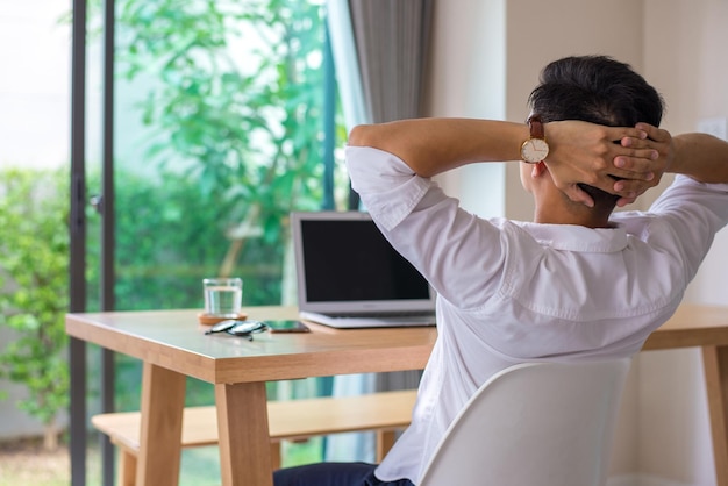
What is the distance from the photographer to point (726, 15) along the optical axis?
10.1 feet

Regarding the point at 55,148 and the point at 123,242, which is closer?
the point at 123,242

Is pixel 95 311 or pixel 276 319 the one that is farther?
pixel 95 311

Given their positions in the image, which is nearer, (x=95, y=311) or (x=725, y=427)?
(x=725, y=427)

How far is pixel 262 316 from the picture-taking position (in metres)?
2.32

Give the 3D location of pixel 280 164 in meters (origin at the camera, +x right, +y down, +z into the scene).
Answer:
(-0.34, -0.32, 3.84)

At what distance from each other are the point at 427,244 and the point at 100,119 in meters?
2.27

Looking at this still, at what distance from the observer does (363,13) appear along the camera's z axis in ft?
11.0

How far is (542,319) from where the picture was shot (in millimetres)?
1156

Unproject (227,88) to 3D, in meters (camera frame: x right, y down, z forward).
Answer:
(-0.54, -0.61, 3.78)

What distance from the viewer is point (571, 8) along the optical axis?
10.8ft

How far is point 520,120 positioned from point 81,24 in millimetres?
1475

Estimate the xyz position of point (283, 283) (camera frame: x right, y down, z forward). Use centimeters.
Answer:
(-32, 16, 379)

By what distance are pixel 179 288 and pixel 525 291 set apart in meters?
2.67

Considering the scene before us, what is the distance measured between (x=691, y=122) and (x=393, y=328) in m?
1.68

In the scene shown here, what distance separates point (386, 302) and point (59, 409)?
8.36 feet

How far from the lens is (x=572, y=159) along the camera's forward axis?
1210 millimetres

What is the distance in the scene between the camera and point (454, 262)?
1128 mm

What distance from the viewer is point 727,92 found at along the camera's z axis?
3.09 metres

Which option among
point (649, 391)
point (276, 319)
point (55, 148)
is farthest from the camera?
point (55, 148)

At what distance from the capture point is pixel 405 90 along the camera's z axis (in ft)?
11.3

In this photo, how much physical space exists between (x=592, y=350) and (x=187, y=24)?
2.85 meters

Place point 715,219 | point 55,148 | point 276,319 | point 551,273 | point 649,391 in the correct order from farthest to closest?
point 55,148 → point 649,391 → point 276,319 → point 715,219 → point 551,273
